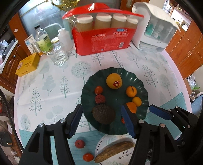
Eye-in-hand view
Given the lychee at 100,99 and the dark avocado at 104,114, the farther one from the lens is the lychee.
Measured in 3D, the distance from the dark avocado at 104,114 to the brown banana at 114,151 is 13.2 cm.
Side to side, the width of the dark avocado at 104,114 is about 7.2 cm.
